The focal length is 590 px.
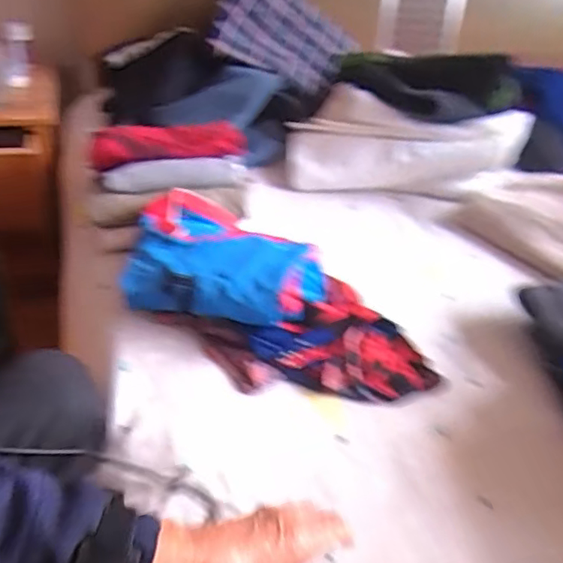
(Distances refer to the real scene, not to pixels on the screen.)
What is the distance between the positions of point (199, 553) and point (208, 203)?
59.4 cm

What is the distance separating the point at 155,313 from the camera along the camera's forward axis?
74.6 centimetres

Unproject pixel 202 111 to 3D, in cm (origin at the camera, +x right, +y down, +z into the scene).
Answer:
(-15.4, -32.5, 115.0)

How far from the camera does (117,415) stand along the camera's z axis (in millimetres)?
616

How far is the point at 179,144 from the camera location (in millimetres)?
929

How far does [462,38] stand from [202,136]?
2.682 feet

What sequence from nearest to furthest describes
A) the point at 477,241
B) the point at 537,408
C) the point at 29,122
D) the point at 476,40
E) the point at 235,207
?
the point at 537,408 < the point at 235,207 < the point at 477,241 < the point at 29,122 < the point at 476,40

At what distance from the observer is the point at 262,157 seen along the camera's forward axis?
3.771 feet

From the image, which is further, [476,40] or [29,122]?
[476,40]

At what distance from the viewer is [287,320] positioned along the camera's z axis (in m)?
0.711

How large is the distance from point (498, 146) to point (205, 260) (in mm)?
637

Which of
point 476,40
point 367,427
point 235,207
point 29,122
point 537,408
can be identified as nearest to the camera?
point 367,427

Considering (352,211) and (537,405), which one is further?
(352,211)

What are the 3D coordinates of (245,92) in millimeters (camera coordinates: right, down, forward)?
(-72, -369, 1186)

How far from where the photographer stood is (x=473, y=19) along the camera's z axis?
1.437 metres

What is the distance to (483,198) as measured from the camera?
3.426 ft

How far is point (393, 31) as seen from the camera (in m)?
1.406

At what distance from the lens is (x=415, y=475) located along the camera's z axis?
24.58 inches

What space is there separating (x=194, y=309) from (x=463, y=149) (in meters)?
0.634

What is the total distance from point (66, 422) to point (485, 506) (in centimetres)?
43.3

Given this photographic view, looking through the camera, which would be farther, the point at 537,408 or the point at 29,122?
the point at 29,122

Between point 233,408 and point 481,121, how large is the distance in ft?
2.463

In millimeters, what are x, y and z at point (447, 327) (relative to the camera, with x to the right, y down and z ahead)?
(235, 67, 858)
